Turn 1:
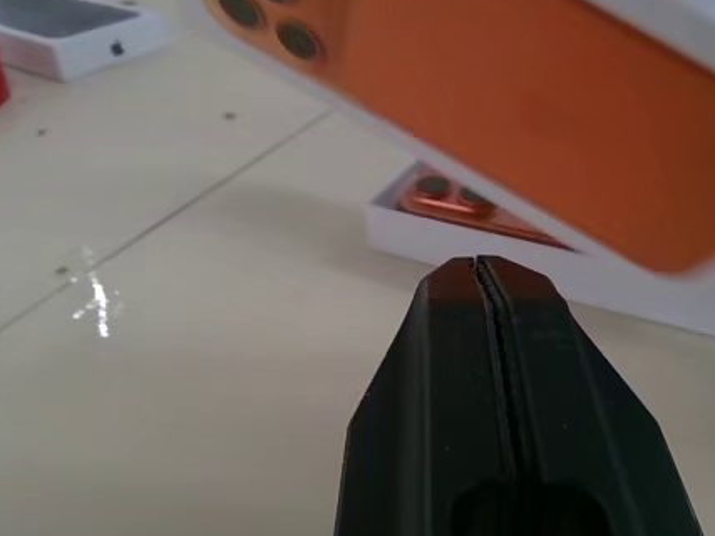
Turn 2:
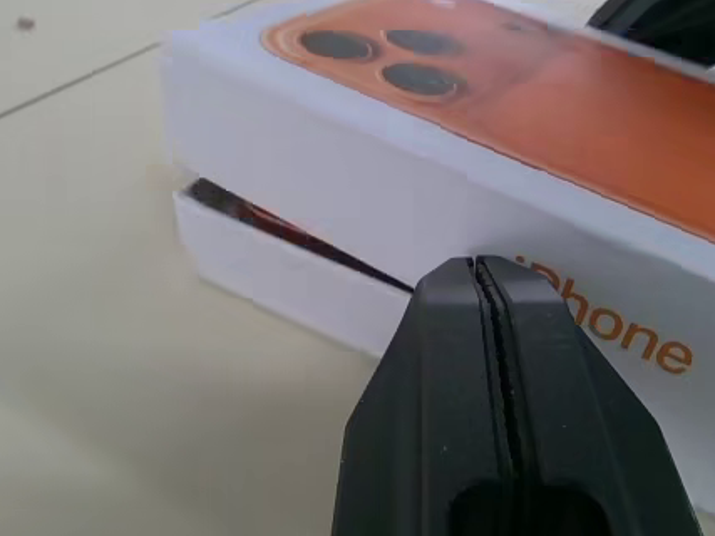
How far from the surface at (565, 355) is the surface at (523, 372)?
0.007 m
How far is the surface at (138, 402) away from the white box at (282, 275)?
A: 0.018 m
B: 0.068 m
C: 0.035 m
C: 0.035 m
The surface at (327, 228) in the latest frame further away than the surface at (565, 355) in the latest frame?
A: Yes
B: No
A: Yes
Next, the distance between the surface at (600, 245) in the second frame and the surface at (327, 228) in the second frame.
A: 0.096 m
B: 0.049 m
B: 0.049 m
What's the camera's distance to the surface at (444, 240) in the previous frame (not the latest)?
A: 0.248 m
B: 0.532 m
A: 0.248 m
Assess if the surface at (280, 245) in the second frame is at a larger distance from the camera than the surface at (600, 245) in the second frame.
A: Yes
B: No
A: Yes
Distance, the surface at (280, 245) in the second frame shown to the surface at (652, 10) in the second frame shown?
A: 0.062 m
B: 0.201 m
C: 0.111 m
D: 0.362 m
C: 0.111 m
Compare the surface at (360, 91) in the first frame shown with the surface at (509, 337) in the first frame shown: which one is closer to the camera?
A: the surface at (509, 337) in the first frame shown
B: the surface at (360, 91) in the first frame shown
A: the surface at (509, 337) in the first frame shown
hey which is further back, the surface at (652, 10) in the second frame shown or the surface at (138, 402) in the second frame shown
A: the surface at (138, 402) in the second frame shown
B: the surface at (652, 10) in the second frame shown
B: the surface at (652, 10) in the second frame shown
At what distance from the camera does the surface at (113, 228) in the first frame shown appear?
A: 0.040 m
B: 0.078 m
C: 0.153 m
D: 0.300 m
D: 0.300 m
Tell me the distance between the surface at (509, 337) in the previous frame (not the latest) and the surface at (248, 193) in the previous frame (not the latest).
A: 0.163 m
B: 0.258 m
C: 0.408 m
B: 0.258 m
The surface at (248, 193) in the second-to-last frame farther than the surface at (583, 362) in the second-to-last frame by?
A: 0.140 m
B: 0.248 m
B: 0.248 m
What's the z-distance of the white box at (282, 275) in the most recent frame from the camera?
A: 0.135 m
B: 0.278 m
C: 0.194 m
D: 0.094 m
A: 0.135 m
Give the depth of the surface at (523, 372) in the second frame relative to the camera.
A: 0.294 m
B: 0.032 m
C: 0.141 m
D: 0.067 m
D: 0.067 m
